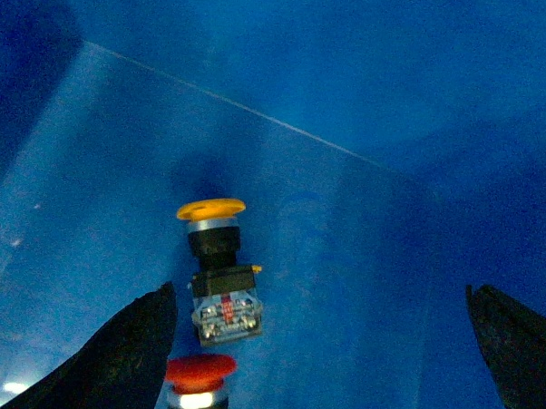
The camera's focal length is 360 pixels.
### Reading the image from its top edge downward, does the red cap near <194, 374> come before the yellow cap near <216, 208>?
no

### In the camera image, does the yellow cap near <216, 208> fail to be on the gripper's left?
no

